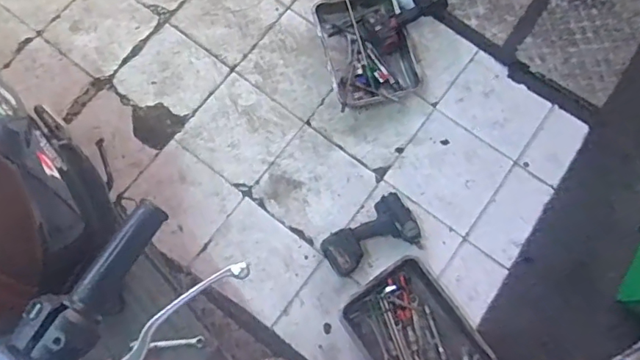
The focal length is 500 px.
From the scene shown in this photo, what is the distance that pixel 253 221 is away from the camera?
1.510 metres

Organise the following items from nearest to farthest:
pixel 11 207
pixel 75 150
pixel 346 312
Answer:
pixel 11 207 → pixel 75 150 → pixel 346 312

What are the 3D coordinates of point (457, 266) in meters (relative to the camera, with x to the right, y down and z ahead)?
(0.406, 0.256, 1.519)

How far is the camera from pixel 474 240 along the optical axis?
1.552 m

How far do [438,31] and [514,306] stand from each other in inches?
35.92

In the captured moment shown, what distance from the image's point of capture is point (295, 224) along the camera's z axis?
59.86 inches

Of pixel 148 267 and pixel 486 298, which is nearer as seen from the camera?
pixel 148 267

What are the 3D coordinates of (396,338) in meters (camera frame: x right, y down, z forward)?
(0.214, 0.449, 1.448)

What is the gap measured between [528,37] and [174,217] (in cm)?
133.0

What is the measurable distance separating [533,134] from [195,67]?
112.1 centimetres

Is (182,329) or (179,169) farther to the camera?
(179,169)

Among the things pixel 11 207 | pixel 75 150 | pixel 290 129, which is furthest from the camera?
pixel 290 129

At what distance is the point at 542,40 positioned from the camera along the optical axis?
174.2 centimetres

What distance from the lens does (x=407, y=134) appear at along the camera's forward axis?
5.282ft

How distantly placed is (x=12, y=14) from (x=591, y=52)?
78.94 inches

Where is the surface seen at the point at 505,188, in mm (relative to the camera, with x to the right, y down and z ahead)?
(575, 25, 1590)

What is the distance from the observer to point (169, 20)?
5.441 ft

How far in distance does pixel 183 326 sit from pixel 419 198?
0.816 metres

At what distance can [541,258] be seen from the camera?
156.5 centimetres

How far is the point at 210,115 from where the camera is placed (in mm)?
1576

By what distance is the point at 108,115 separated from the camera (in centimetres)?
156.5

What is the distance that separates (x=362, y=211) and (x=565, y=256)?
0.634m
